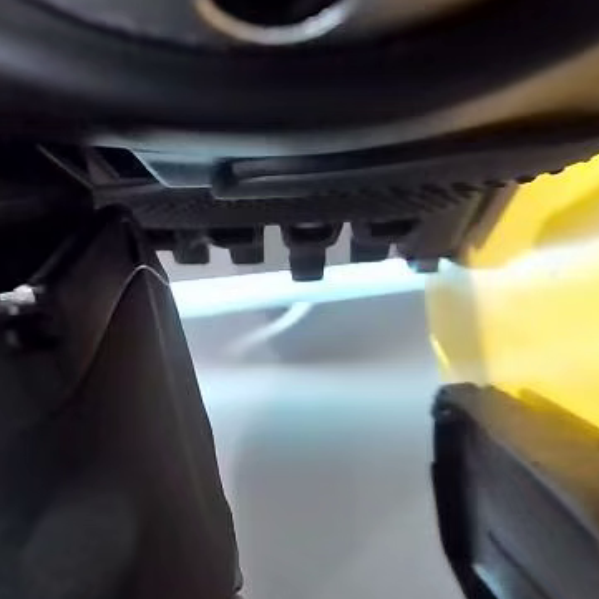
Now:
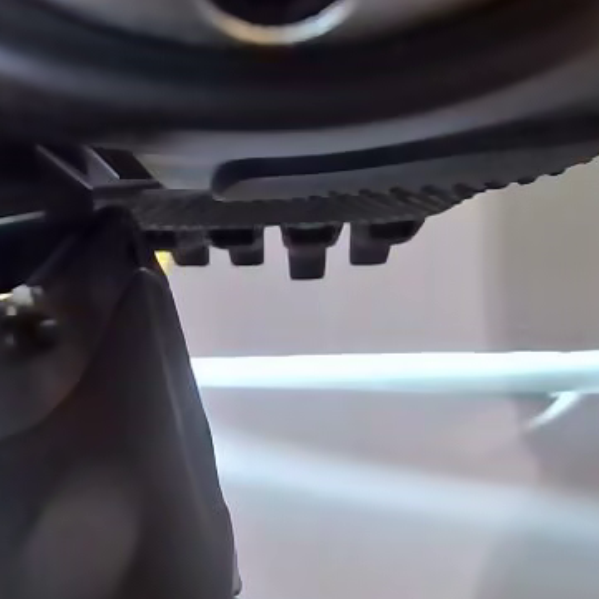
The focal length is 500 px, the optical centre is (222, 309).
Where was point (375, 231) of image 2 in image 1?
on the gripper
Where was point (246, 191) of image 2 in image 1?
on the gripper
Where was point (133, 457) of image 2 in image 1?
on the gripper
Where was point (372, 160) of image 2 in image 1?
on the gripper
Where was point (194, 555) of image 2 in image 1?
on the gripper
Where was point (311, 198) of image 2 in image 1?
on the gripper
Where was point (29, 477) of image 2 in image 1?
on the gripper
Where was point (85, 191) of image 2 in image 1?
on the gripper
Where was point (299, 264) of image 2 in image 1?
on the gripper
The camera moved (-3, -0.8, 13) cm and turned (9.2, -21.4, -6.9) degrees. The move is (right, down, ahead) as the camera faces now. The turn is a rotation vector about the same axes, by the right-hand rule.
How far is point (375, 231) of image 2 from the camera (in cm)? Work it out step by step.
In image 1: it moves with the camera, so can't triangulate
Depth by eye ≈ 9.9 cm
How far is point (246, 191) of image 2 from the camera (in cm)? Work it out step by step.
In image 1: it moves with the camera, so can't triangulate
Depth by eye ≈ 7.0 cm
